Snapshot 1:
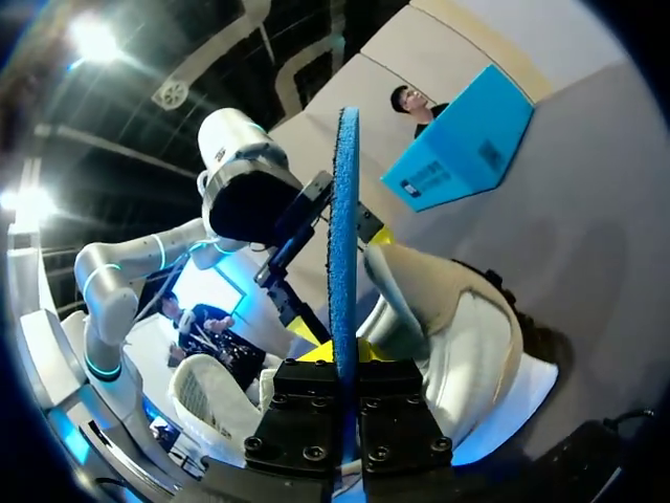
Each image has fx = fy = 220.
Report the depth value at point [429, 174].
0.40m

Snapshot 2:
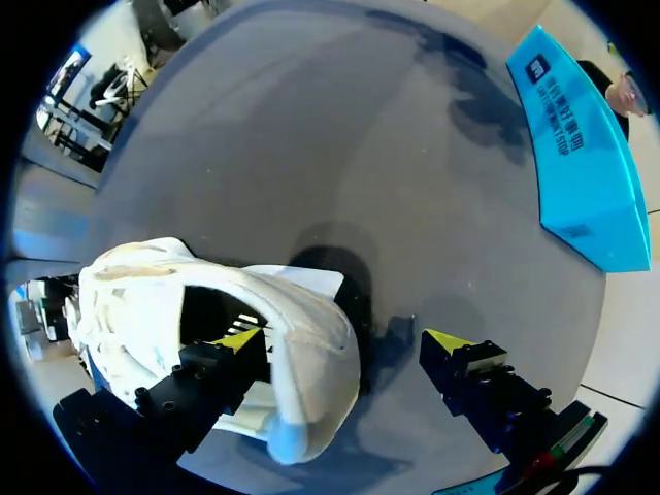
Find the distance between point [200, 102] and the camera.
0.17m

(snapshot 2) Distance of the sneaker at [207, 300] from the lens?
0.16m

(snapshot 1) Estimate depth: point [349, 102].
1.59m

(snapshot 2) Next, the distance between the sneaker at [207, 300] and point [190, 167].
0.13m

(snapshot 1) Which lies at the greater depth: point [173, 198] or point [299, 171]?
point [173, 198]

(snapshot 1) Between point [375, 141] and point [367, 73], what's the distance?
0.69m

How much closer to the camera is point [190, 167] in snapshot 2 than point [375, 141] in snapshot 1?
1.53m

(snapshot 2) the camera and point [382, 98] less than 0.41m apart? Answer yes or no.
yes

